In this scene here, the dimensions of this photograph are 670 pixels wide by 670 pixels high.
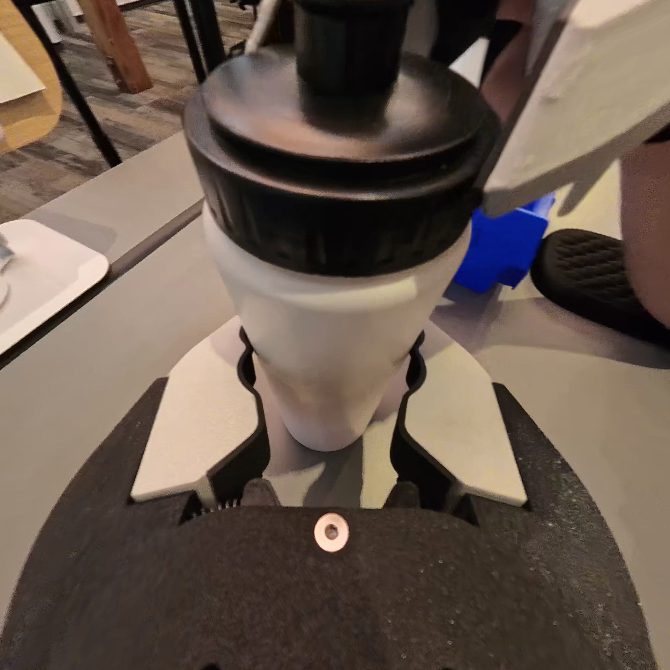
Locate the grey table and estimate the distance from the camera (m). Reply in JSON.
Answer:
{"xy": [109, 362], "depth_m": 0.245}

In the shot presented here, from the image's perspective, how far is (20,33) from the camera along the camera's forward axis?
0.191m

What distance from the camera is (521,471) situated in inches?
2.52

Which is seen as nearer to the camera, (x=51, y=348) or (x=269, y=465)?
(x=269, y=465)

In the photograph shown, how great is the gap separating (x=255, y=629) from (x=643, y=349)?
390mm

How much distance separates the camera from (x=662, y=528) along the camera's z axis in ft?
0.642

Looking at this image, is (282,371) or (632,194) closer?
(282,371)

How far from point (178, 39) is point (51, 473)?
438.1cm

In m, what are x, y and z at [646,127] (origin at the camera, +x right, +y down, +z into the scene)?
(0.045, -0.030, 0.041)

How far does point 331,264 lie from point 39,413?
0.295 meters

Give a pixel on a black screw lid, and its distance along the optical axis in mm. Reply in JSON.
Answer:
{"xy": [337, 203], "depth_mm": 43}

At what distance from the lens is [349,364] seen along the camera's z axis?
0.082 meters

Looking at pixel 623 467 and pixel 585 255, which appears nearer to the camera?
pixel 623 467

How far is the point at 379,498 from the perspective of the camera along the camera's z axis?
0.653ft

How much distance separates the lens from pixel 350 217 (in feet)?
0.147

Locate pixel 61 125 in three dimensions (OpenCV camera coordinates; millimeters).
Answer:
(-1853, -1418, 1905)

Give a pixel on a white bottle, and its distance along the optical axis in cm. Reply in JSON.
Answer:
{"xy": [333, 355], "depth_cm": 7.7}

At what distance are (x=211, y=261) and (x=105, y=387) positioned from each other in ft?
0.518

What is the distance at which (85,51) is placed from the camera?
8.664ft

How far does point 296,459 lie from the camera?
210 millimetres
